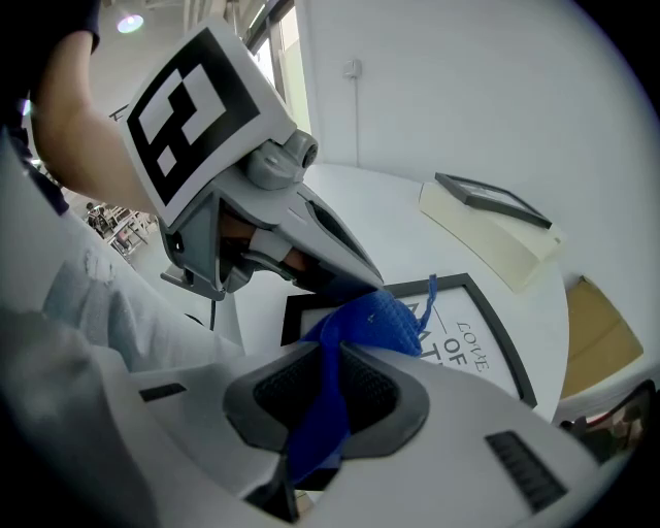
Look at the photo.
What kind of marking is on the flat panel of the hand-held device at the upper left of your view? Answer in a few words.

A black-and-white square marker pattern

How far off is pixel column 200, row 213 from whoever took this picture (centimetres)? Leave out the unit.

6.8

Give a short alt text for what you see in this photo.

Gripper holding blue cloth over framed lettering

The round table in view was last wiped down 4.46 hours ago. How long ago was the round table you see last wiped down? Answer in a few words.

4.46 hours ago

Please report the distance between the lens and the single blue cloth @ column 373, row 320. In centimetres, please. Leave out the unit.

9.6

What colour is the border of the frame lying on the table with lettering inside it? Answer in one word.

Black

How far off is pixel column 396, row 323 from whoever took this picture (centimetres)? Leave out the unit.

9.4

